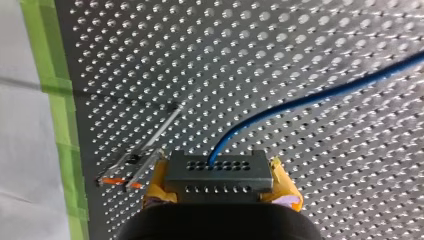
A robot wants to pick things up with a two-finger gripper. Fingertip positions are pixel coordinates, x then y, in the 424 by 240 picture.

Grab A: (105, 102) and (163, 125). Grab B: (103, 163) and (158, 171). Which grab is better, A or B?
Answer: B

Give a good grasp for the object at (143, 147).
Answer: [[104, 150], [150, 184]]

